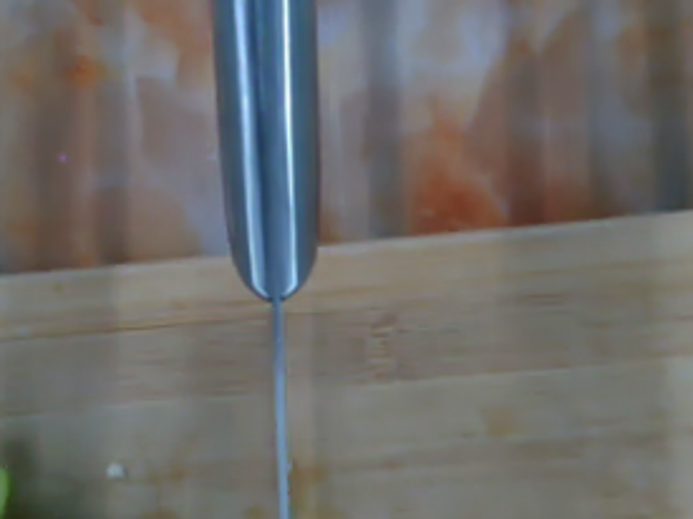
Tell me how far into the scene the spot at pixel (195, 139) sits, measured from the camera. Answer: 0.334 meters
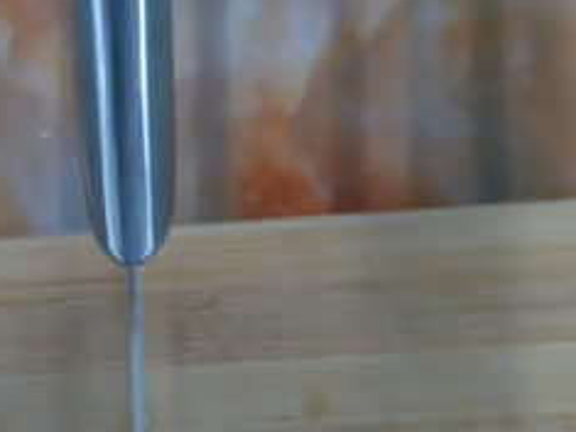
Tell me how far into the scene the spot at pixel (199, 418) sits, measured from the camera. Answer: 0.298 meters
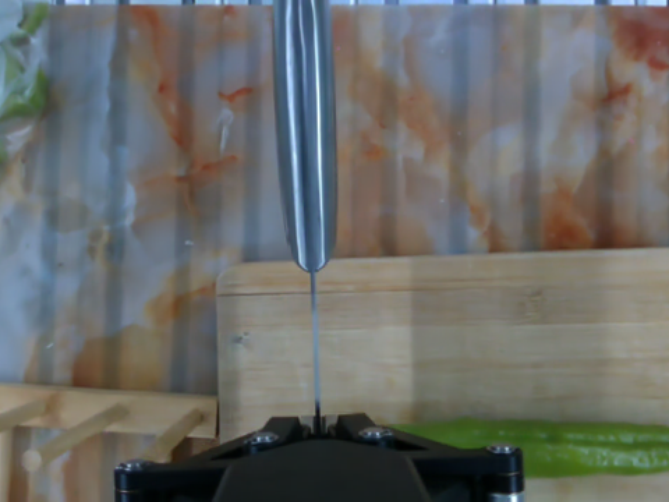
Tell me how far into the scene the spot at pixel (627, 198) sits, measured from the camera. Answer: 0.359 meters
